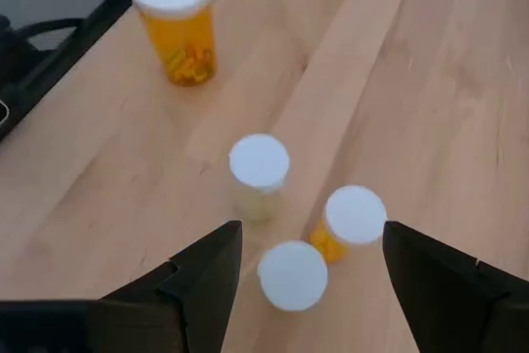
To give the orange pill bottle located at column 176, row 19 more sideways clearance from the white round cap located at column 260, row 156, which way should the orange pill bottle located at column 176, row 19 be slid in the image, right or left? left
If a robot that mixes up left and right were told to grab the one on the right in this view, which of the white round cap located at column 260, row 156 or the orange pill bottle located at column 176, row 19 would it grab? the orange pill bottle
